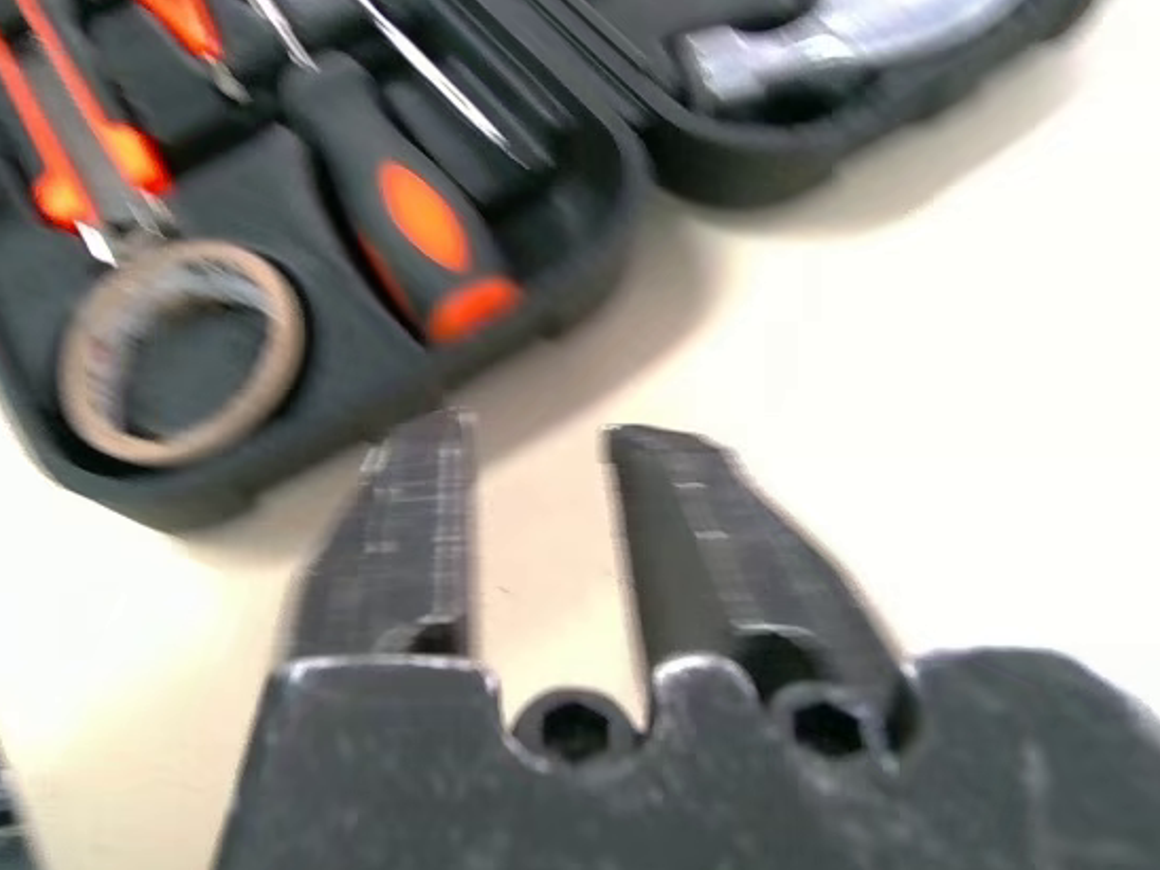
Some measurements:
the tape roll grasp width:
5.2 centimetres.
distance camera to the tape roll:
18.2 centimetres.
